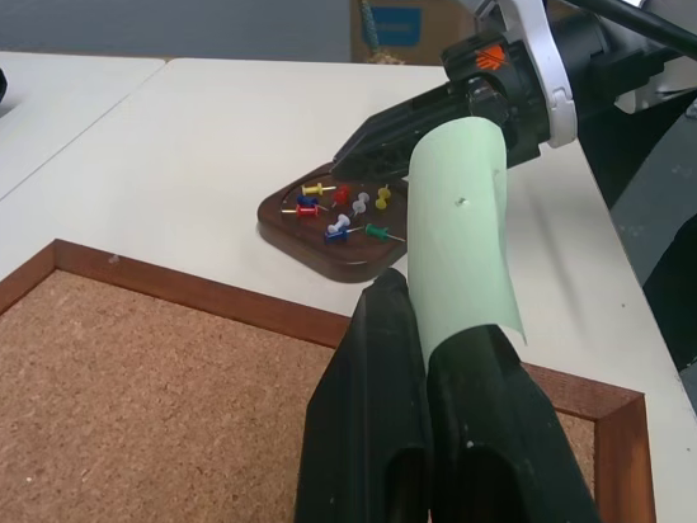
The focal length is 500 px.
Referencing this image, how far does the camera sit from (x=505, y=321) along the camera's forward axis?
0.072 meters

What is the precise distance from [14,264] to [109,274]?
0.074m

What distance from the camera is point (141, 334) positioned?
0.736ft

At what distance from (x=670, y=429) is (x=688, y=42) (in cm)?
14.3

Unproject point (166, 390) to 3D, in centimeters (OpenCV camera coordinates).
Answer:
(-7.2, 5.1, 20.2)

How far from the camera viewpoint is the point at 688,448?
0.609 ft

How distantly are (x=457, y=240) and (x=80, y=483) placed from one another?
0.161 metres

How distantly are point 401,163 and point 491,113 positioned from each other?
0.053 metres

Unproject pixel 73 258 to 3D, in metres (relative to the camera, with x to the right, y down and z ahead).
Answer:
(-0.143, -0.002, 0.263)

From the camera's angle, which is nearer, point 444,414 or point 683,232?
point 444,414

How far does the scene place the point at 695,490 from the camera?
0.568 feet

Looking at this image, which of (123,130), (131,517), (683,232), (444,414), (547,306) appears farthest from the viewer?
(683,232)

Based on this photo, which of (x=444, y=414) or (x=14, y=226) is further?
(x=14, y=226)

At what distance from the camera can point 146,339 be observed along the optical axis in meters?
0.222

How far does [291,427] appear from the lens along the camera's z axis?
18.8 cm

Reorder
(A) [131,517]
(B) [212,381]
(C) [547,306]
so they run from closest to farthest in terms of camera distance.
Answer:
(A) [131,517] → (B) [212,381] → (C) [547,306]

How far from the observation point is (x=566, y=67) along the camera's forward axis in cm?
20.2

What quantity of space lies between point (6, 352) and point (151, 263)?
0.267 feet

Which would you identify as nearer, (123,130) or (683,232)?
(123,130)

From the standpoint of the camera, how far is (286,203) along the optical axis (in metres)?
0.304

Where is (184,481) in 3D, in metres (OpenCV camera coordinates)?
(-0.056, 0.075, 0.173)

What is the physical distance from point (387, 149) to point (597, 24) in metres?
0.103

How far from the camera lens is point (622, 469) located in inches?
6.71
